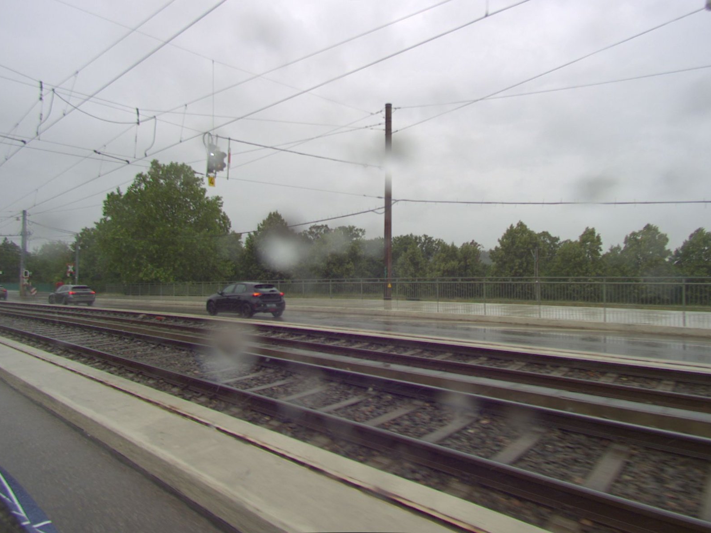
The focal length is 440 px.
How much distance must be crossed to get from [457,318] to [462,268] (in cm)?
4791

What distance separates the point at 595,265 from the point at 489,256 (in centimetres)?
1532

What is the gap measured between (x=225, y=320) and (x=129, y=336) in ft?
16.1

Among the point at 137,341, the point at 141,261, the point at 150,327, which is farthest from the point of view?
the point at 141,261

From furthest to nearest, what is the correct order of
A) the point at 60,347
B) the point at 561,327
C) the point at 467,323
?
the point at 467,323 → the point at 561,327 → the point at 60,347

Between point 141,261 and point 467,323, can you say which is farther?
point 141,261

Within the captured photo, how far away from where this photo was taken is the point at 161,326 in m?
13.0

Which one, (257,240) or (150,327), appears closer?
(150,327)

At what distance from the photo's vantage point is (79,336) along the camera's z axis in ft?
39.7

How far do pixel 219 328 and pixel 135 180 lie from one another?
143 feet

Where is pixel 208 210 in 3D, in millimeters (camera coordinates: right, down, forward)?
(-16074, -5999, 48550)

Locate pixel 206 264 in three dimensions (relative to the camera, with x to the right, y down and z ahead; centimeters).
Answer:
(-1621, -26, 4823)

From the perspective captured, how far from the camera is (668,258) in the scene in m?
67.1

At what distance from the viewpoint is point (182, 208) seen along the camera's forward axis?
4769 centimetres

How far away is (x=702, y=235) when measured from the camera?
66.3 meters

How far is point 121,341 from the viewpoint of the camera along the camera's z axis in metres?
10.5

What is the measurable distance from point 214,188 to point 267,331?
8358 mm

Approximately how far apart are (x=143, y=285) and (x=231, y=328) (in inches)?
1507

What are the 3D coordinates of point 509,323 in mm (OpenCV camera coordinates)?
(5439, 1955, 15684)

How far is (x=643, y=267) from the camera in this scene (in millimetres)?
63743

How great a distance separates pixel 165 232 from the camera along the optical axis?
45414 millimetres

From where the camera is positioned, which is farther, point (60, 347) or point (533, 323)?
point (533, 323)

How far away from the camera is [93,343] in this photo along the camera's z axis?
10.3 metres
